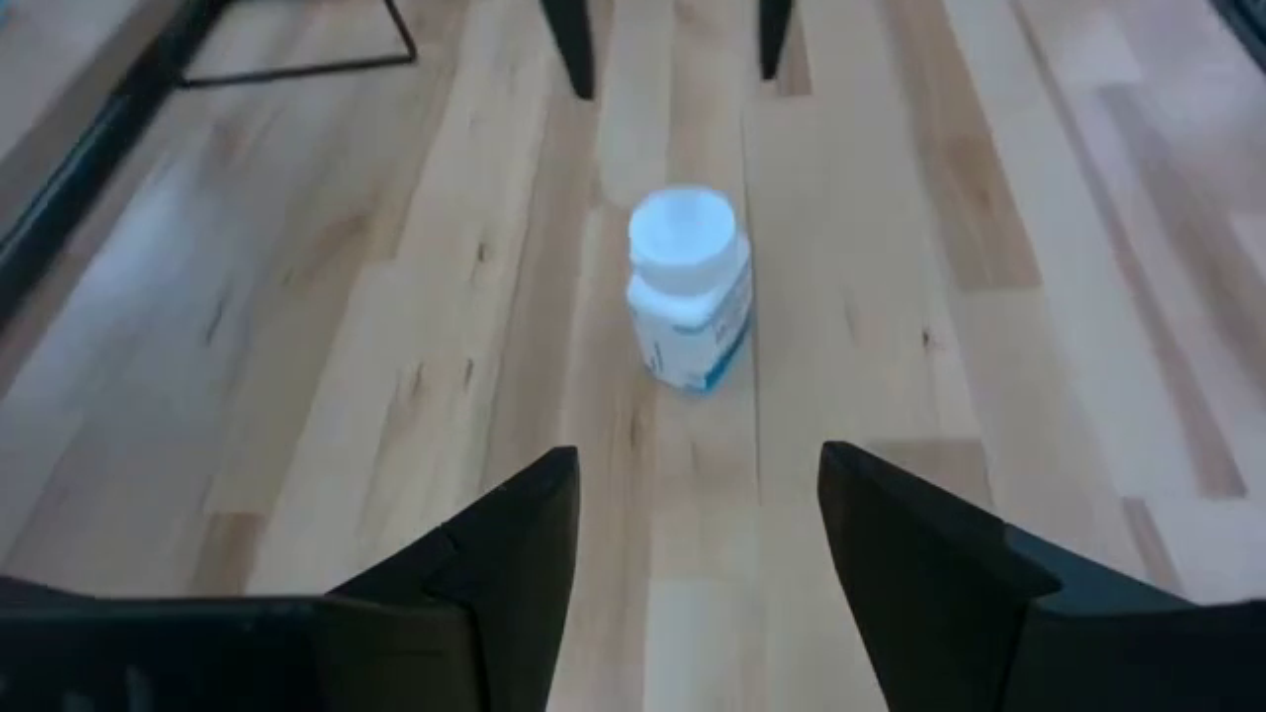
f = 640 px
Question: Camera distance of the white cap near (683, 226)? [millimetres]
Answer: about 232 mm

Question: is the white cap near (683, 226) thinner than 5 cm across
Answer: yes

